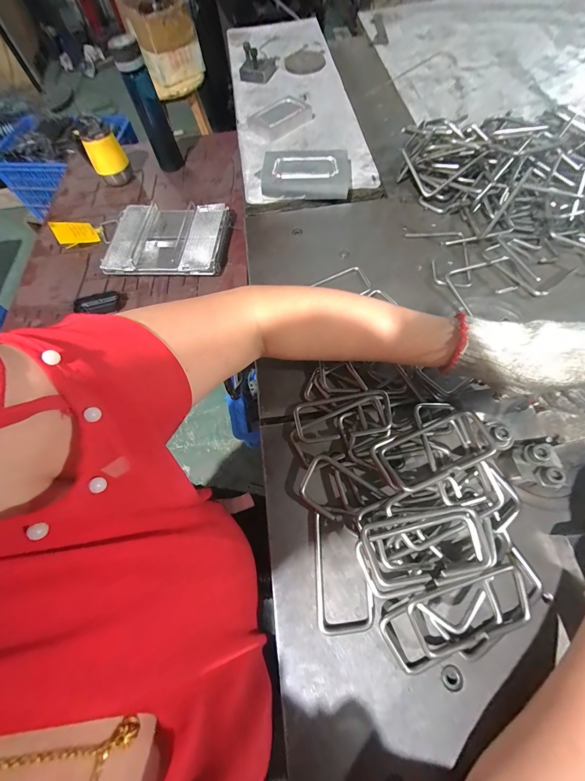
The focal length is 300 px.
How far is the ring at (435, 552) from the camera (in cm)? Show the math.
Opposite edges: (360, 566), (493, 532)
Real size ≈ 12.1 cm
Size in pixels = √((493 - 360)² + (566 - 532)²) = 137 px
Distance = focal length × real size / size in pixels = 300 × 12.1 / 137 = 26.5 cm
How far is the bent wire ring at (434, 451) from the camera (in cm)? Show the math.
Opposite edges: (382, 474), (487, 428)
Real size ≈ 11.2 cm
Size in pixels = √((487 - 382)² + (474 - 428)²) = 115 px
Distance = focal length × real size / size in pixels = 300 × 11.2 / 115 = 29.2 cm
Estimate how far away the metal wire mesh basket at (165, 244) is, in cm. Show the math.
Opposite edges: (109, 242), (229, 241)
Real size ≈ 32.2 cm
Size in pixels = √((229 - 109)² + (242 - 241)²) = 120 px
Distance = focal length × real size / size in pixels = 300 × 32.2 / 120 = 80.5 cm
